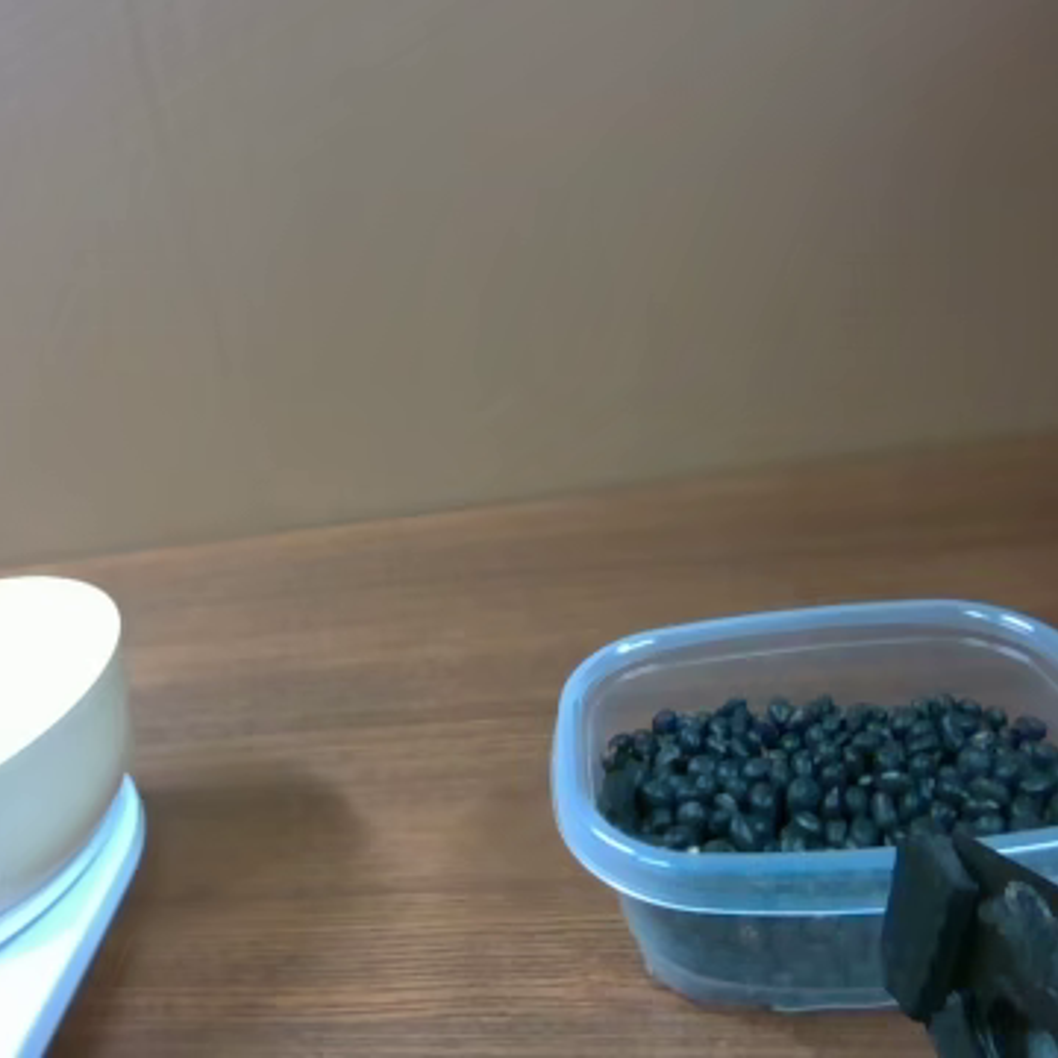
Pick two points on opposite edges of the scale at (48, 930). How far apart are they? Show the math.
Actual size ~ 2.9 cm
Edge pixels: (21, 904), (97, 943)
Size in the image = sqrt((97 - 21)**2 + (943 - 904)**2) = 85 px
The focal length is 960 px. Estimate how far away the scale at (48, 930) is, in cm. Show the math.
Depth = focal length * actual size / size in the image = 960 * 2.9 / 85 = 32.8 cm
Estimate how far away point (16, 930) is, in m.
0.321
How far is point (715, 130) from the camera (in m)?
0.529
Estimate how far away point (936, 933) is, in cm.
9.0
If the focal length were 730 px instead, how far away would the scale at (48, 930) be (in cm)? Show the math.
Depth = focal length * actual size / size in the image = 730 * 2.9 / 85 = 24.9 cm
